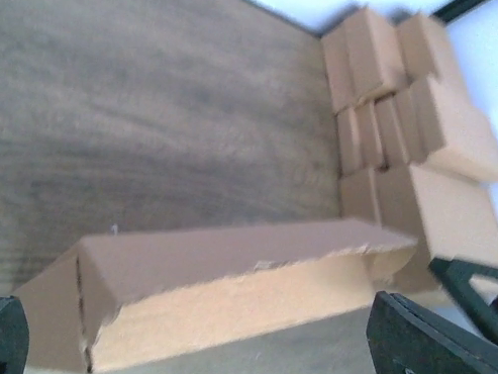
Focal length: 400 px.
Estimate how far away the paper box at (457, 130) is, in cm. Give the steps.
Actual span ≈ 15.9 cm
Endpoints: (448, 85), (468, 177)
Span in pixels = √((468 - 448)² + (177 - 85)²) = 94 px
Depth = focal length · actual span / span in pixels = 400 · 15.9 / 94 = 67.7 cm
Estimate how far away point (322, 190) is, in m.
0.65
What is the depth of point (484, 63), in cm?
75.7
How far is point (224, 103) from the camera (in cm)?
58.9
